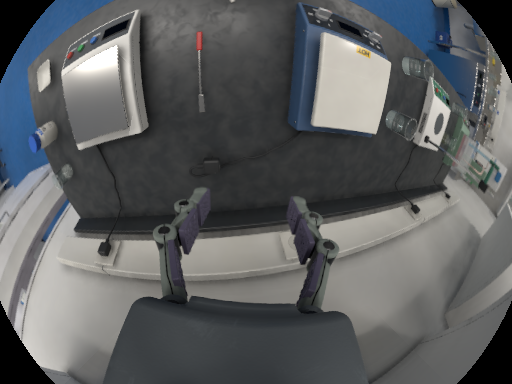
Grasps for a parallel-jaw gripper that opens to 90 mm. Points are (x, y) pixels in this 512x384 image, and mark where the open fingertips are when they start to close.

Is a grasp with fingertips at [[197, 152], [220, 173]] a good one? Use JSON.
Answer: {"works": true}

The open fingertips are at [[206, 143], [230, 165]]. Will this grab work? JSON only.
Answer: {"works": false, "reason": "slips"}

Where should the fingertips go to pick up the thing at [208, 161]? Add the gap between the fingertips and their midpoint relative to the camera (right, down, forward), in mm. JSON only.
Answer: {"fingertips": [[196, 150], [216, 174]], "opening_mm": 82, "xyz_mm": [-122, -72, 400]}

